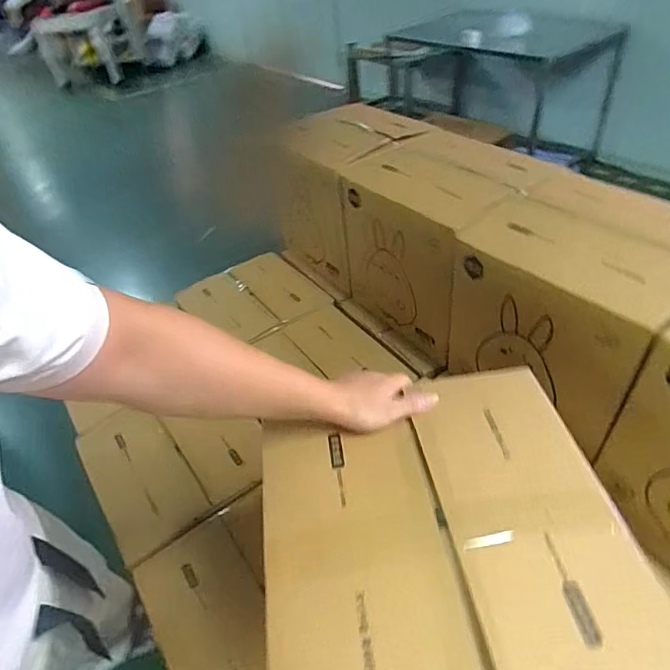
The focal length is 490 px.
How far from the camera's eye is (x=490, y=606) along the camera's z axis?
0.416m

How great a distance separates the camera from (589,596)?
41.7 centimetres

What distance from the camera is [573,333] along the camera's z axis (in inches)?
30.44

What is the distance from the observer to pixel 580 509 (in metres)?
0.481

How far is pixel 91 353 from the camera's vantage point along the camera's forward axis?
32.6 cm

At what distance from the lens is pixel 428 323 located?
3.681 ft

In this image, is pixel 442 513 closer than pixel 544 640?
No

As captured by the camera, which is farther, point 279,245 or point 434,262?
point 279,245

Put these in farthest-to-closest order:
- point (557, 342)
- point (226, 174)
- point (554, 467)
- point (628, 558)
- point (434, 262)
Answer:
point (226, 174) → point (434, 262) → point (557, 342) → point (554, 467) → point (628, 558)

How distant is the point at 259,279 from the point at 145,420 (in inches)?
21.55

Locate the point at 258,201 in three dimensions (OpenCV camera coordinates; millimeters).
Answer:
(-226, -394, 1435)

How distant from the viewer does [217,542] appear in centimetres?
83.7

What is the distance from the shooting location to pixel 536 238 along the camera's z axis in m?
0.842

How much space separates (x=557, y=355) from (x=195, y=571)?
70.6cm

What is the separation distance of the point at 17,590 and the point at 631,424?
79.3 centimetres

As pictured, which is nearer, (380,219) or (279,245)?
(380,219)

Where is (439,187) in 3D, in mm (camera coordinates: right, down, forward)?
(210, -296, 977)

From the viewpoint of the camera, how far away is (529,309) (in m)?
0.819

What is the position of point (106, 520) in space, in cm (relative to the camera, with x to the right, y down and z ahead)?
(-44.4, 36.0, 94.6)

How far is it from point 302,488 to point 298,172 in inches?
36.17

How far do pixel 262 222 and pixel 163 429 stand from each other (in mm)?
706

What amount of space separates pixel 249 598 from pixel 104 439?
47.3 cm

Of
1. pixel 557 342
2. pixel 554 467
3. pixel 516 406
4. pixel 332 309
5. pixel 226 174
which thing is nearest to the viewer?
pixel 554 467
